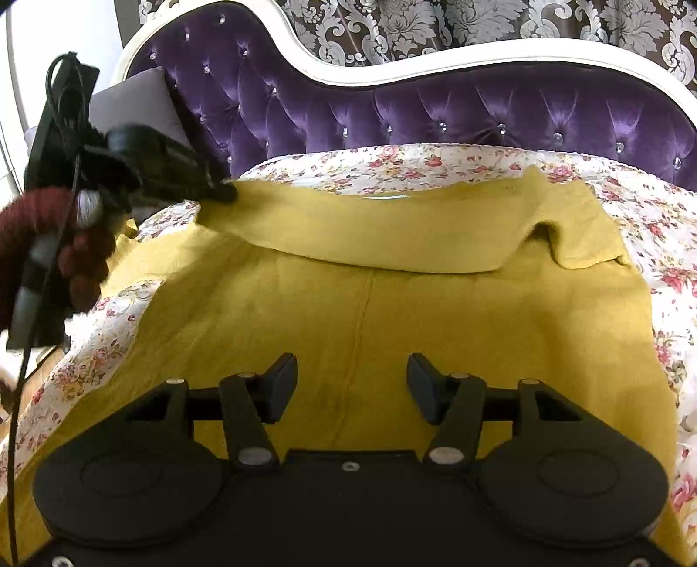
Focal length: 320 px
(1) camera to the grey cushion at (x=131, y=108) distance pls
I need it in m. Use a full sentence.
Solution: The distance from the camera to the grey cushion at (x=131, y=108) is 0.466 meters.
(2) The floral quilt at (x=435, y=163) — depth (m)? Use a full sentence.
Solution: The distance between the camera and the floral quilt at (x=435, y=163) comes out to 0.414 meters.
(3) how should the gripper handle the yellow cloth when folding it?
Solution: Pinch it by an edge and move slowly so it doesn't bunch up or drag.
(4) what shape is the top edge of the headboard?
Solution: It's a sweeping curve, high on the left and dipping before a gentler arch on the right.
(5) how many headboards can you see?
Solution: There is one headboard.
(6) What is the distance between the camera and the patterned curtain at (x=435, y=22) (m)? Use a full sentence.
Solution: Along the camera's viewing axis, the patterned curtain at (x=435, y=22) is 0.389 meters out.
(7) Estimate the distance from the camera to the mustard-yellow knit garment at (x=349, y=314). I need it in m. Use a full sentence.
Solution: Along the camera's viewing axis, the mustard-yellow knit garment at (x=349, y=314) is 0.201 meters out.
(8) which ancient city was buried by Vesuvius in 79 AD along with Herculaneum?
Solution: Pompeii
